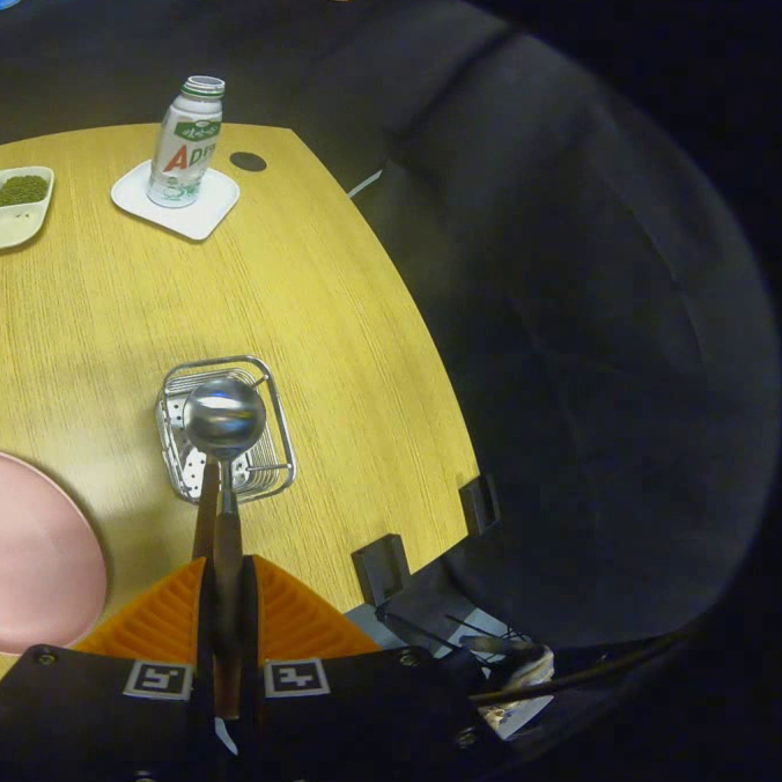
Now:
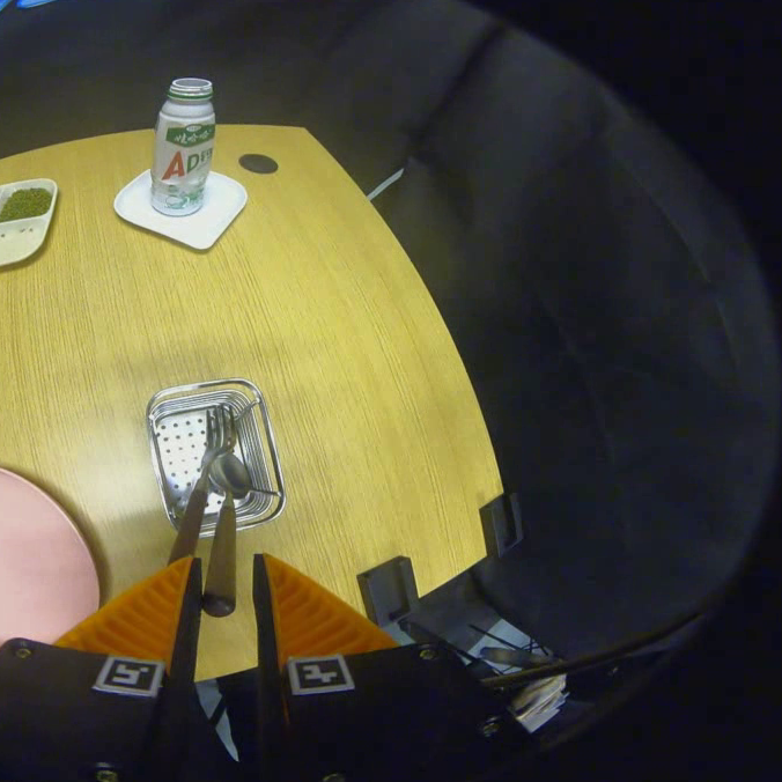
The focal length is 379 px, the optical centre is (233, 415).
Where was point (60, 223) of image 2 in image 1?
[57, 210]
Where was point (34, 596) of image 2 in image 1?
[36, 590]
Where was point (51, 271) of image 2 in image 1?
[47, 256]
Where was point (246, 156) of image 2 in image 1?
[237, 154]
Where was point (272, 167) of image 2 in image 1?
[261, 165]
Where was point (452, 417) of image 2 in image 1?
[432, 403]
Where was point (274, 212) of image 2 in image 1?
[264, 207]
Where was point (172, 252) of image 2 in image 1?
[168, 242]
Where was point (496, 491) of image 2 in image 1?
[473, 473]
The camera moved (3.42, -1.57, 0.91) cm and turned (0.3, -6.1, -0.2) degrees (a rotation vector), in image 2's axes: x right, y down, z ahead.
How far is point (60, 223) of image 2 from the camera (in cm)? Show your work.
Match in image 1: (57, 210)
Lens distortion: too large to triangulate
Depth ≈ 36.3 cm
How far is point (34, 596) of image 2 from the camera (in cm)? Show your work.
Match in image 1: (36, 590)
Lens distortion: too large to triangulate
Depth ≈ 25.6 cm
